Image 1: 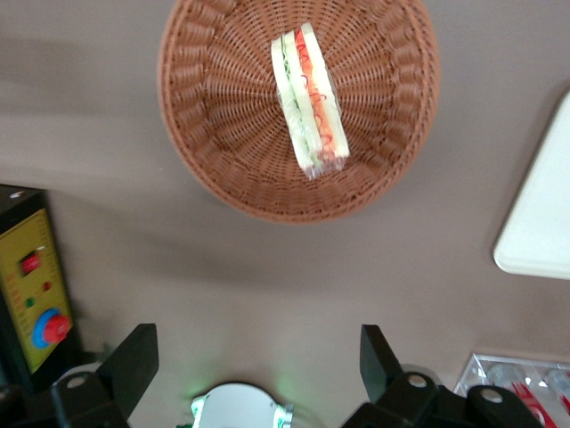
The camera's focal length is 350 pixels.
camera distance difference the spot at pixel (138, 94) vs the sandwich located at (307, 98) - 9.0 cm
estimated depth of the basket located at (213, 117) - 42.2 cm
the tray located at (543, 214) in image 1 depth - 46.5 cm
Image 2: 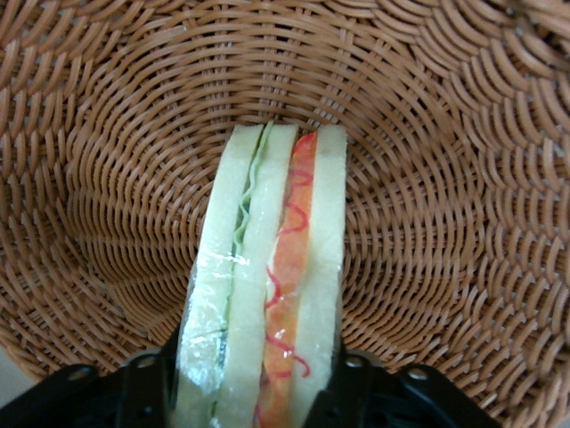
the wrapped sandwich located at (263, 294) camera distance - 11.0 cm
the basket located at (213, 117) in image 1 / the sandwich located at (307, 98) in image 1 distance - 14.4 cm
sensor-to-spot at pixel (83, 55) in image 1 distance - 40.2 cm
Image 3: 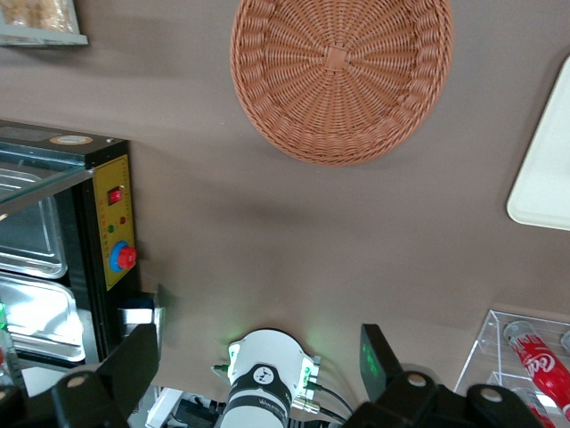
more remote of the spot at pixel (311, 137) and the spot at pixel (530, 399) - the spot at pixel (530, 399)
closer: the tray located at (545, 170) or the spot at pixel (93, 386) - the spot at pixel (93, 386)
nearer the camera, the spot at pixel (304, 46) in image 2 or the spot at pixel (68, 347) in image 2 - the spot at pixel (304, 46) in image 2
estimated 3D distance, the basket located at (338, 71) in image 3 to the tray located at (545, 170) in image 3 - 35.2 cm
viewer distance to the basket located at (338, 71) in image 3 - 50.8 cm
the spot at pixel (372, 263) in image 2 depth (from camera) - 18.0 cm
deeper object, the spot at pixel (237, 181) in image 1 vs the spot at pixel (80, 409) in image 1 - the spot at pixel (237, 181) in image 1
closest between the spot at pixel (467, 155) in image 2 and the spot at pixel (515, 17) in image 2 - the spot at pixel (515, 17) in image 2
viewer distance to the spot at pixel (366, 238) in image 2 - 17.3 cm
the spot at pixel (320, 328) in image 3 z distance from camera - 71.1 cm
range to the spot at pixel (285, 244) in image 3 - 64.4 cm
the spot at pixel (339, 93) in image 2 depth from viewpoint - 15.0 cm
